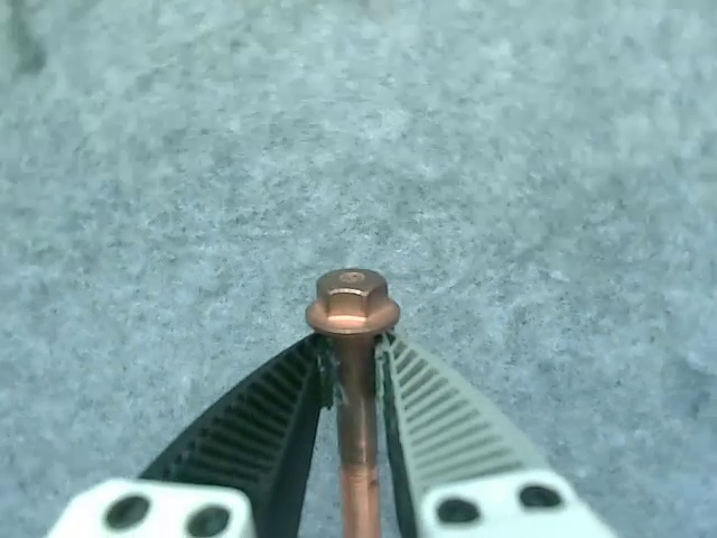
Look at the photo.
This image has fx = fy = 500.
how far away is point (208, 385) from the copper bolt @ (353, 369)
9.9 centimeters or so.
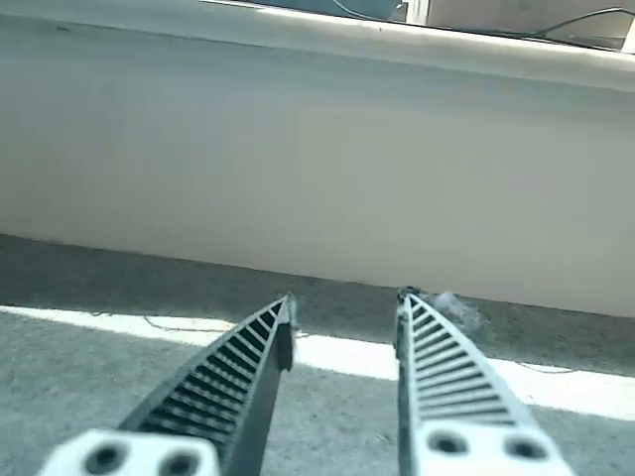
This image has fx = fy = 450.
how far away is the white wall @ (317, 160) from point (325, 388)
23.6 centimeters or so.
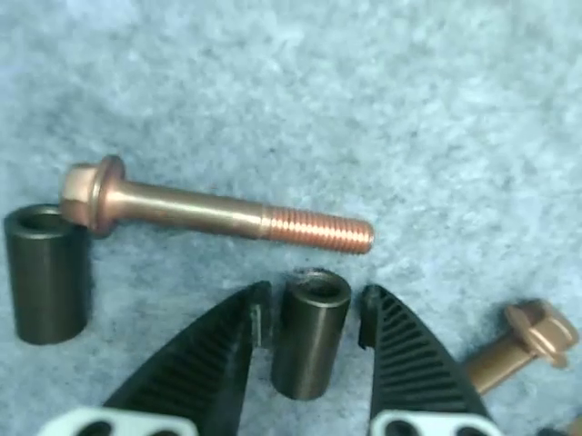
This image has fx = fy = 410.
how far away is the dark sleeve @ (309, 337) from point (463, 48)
7.9 centimeters or so.
